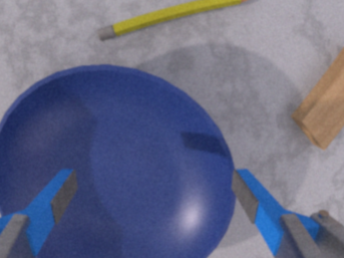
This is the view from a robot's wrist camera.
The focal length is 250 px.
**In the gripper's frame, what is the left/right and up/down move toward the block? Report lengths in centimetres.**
right by 12.7 and up by 4.4

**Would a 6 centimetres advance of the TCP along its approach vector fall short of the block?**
nope

